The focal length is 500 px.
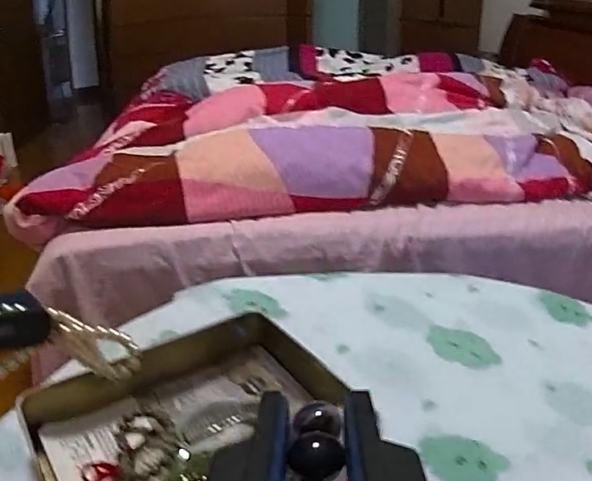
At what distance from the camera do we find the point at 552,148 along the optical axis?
1188 millimetres

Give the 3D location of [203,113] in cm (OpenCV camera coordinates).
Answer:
(-23.6, -32.6, 121.7)

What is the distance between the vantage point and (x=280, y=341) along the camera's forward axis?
1.213 ft

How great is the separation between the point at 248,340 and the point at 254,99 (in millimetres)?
949

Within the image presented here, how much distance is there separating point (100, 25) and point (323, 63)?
3.093 meters

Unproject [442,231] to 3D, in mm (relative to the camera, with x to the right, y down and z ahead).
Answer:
(303, -21, 993)

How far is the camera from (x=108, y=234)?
92.5 centimetres

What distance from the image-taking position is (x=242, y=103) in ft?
3.998

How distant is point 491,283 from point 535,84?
5.879 ft

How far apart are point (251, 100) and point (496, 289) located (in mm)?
914

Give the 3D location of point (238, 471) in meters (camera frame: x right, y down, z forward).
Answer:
(-0.011, 0.045, 0.088)

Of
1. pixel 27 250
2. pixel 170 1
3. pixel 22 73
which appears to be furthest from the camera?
pixel 22 73

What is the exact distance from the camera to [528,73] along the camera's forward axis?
2064 mm

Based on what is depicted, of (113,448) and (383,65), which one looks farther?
(383,65)

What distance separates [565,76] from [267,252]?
77.36 inches

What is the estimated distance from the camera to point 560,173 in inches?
44.29

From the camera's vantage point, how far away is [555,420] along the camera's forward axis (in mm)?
319

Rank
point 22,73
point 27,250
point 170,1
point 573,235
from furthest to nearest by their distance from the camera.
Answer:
1. point 22,73
2. point 170,1
3. point 27,250
4. point 573,235

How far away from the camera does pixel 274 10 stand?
312.5cm

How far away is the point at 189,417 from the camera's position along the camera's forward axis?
31.8 cm

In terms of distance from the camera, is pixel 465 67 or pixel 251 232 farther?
pixel 465 67

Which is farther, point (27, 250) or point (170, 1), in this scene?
point (170, 1)

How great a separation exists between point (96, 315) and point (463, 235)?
0.773 metres
